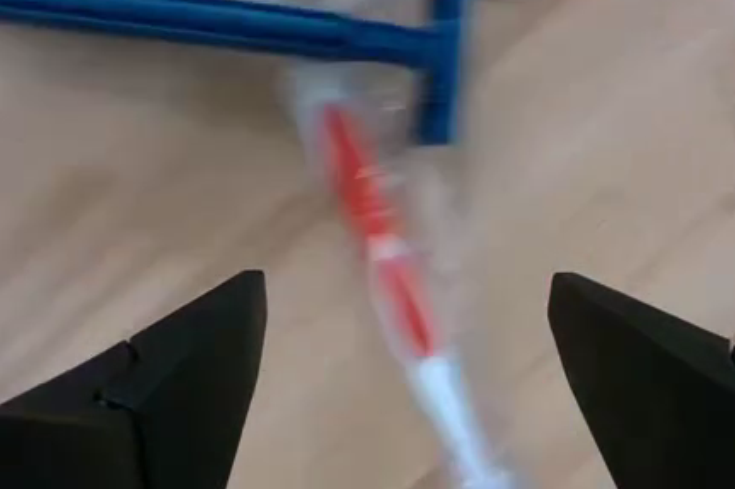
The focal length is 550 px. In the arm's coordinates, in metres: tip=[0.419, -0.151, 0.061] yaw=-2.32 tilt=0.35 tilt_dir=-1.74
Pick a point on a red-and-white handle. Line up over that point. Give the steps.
Red-and-white handle: pixel (386, 261)
Where the gripper would land: (346, 249)
Offset right in the picture: about 0.011 m
Offset up in the picture: about -0.003 m
Picture right, in the arm's axes = (cos(yaw), sin(yaw)) = (cos(-2.32), sin(-2.32)) = (-0.681, -0.732)
Picture up, in the arm's axes = (-sin(yaw), cos(yaw)) = (0.732, -0.681)
Move = offset right * picture right + offset up * picture up = 0.011 * (-0.681, -0.732) + (-0.003) * (0.732, -0.681) = (-0.010, -0.006) m
Target = tip + move = (0.419, -0.151) + (-0.010, -0.006) = (0.409, -0.157) m
Length of the move = sqrt((-0.010)^2 + (-0.006)^2) = 0.012 m
Lined up already (within 0.02 m)? 0.012 < 0.02, so yes
